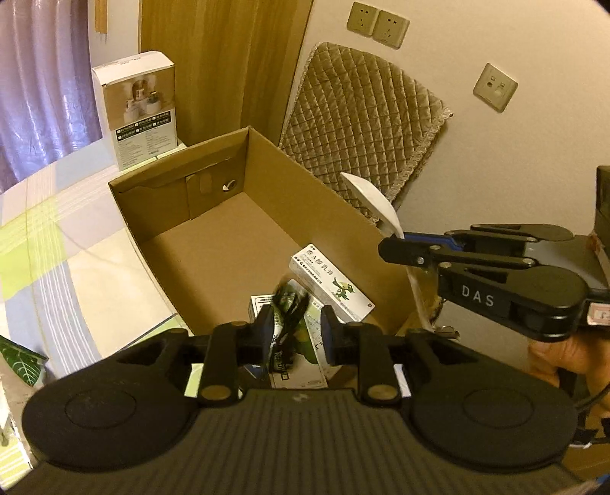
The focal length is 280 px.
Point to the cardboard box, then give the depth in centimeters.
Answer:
[214, 182], 40.3 centimeters

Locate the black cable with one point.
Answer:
(288, 315)

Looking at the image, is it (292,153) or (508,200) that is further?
(292,153)

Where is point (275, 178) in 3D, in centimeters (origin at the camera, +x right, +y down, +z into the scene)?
(-3.4, -9.1, 39.4)

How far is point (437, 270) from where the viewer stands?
0.153 m

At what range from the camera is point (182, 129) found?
2.198ft

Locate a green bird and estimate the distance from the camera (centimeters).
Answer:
[343,286], 37.2 centimeters

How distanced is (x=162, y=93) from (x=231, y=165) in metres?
0.199

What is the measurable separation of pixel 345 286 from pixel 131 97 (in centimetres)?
45.0

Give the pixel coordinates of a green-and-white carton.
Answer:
[305,343]

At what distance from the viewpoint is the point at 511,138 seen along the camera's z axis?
0.488 metres

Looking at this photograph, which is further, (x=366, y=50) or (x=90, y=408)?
(x=366, y=50)

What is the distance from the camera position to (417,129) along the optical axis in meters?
0.582

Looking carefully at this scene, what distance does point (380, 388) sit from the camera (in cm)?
6.2

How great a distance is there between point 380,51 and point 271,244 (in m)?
0.583

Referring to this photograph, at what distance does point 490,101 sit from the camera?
0.479 m

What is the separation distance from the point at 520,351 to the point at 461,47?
92.4cm

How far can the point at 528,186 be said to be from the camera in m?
0.509

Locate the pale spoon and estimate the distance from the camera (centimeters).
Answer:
[375,204], 19.2 centimeters

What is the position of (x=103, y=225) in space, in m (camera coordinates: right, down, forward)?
(-0.315, -0.029, 0.378)

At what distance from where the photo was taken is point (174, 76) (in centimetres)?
39.5
